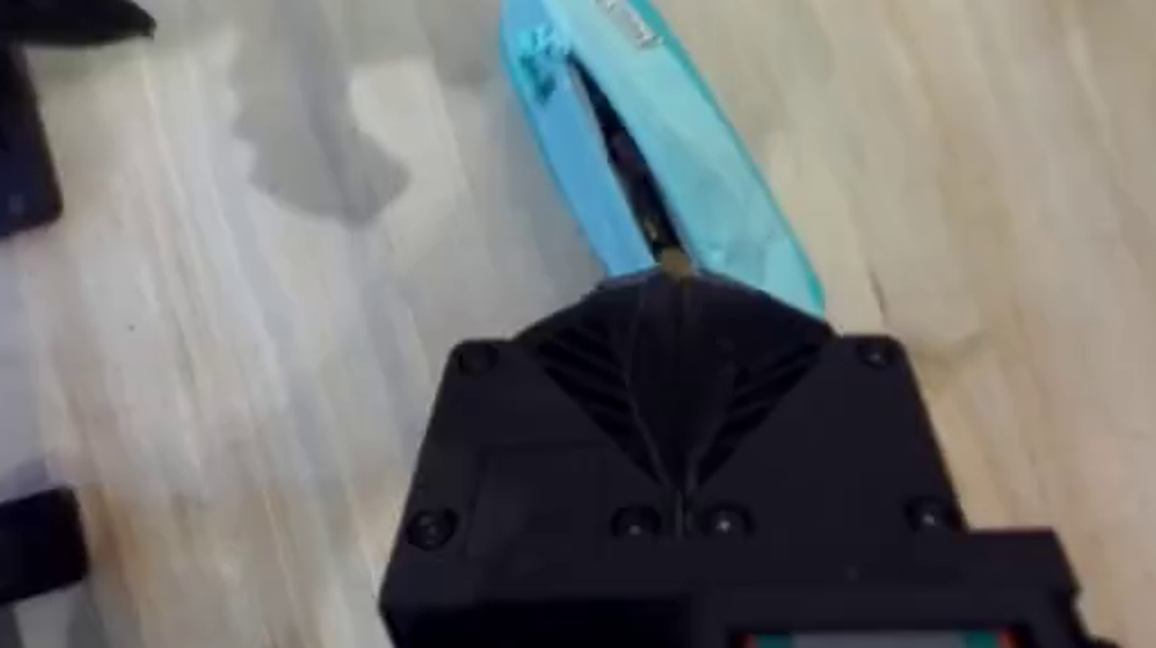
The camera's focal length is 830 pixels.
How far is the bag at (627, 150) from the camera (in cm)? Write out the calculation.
Physical span: about 8.3 cm
Edge pixels: (559, 189), (715, 100)
Apparent span = sqrt((715 - 559)^2 + (189 - 100)^2) = 180 px
Depth = focal length * physical span / apparent span = 830 * 8.3 / 180 = 38.3 cm
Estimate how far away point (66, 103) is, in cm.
41.9
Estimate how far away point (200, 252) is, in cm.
41.4
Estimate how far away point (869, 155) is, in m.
0.426
